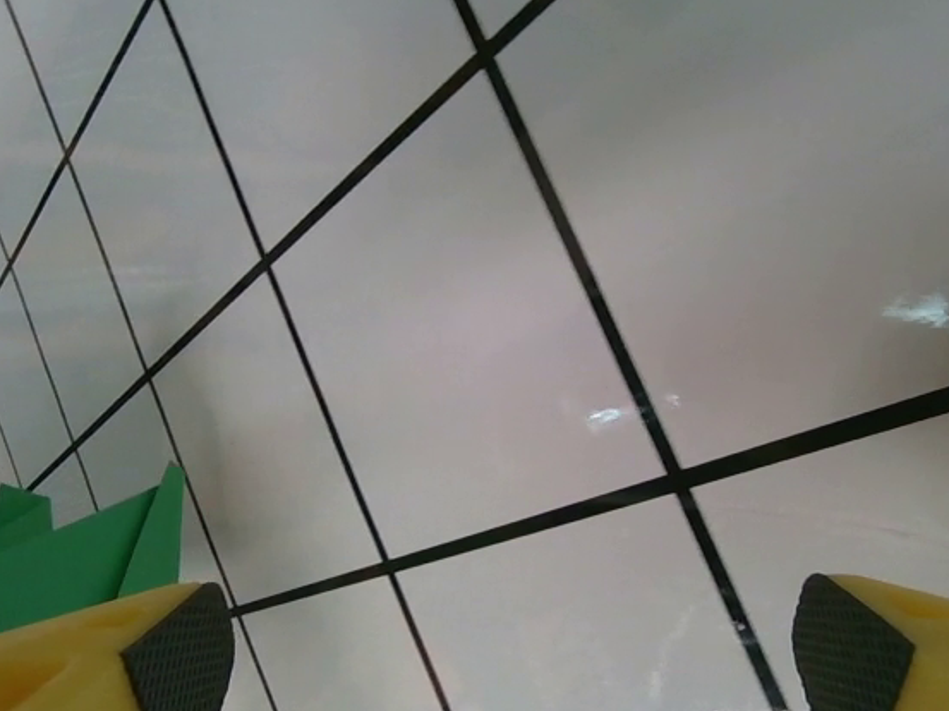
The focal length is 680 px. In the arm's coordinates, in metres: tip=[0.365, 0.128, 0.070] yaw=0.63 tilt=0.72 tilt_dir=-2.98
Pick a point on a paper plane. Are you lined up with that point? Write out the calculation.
Paper plane: at (67, 555)
Spot straight below the gripper: (687, 493)
Gap right in the image ≈ -0.157 m
Gap up in the image ≈ -0.033 m
Image right, in the arm's axes = (cos(yaw), sin(yaw)) = (cos(0.63), sin(0.63)) = (0.808, 0.589)
Image up, in the arm's axes = (-sin(yaw), cos(yaw)) = (-0.589, 0.808)
Move = gap right × image right + gap up × image up = -0.157 × (0.808, 0.589) + (-0.033) × (-0.589, 0.808) = (-0.107, -0.119) m
New position = tip + move = (0.365, 0.128) + (-0.107, -0.119) = (0.258, 0.009) m
Distance to move = √((-0.107)² + (-0.119)²) = 0.160 m
Lined up (within 0.02 m)? 0.160 ≥ 0.02, so no
